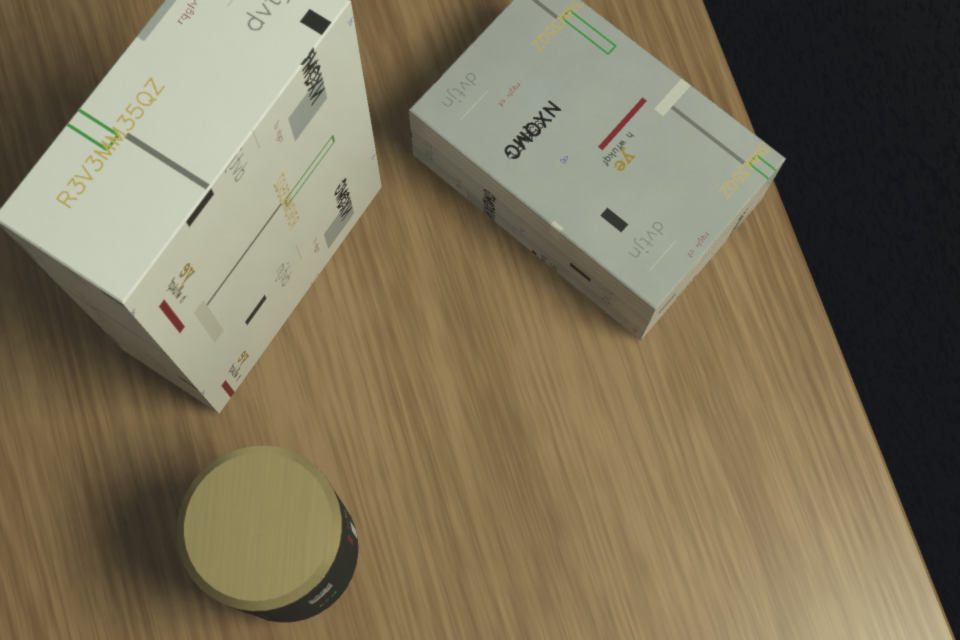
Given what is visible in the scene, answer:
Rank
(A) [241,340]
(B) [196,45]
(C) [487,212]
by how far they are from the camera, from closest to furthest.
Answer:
(B) [196,45]
(A) [241,340]
(C) [487,212]

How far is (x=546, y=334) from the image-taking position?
2.500 feet

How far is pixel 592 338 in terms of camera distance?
0.76 metres

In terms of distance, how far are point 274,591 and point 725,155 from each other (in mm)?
316

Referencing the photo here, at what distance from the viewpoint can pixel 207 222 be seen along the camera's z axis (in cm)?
57.0

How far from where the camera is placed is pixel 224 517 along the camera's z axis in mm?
625

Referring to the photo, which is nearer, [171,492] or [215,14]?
[215,14]

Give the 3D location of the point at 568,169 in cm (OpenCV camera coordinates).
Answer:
(4.5, -7.7, 71.8)

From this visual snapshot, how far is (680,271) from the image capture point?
27.74 inches

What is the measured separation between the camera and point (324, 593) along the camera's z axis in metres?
0.66

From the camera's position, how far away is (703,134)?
0.72 metres

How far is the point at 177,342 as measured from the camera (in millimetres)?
621

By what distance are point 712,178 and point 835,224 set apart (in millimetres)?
460

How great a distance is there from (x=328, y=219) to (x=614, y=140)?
154mm

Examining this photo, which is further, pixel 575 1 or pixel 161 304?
pixel 575 1

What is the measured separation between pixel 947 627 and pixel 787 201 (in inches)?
23.02

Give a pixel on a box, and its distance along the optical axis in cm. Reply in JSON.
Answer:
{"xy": [206, 183], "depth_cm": 55.1}

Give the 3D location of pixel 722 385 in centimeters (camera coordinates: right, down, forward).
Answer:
(13.1, 3.5, 75.6)
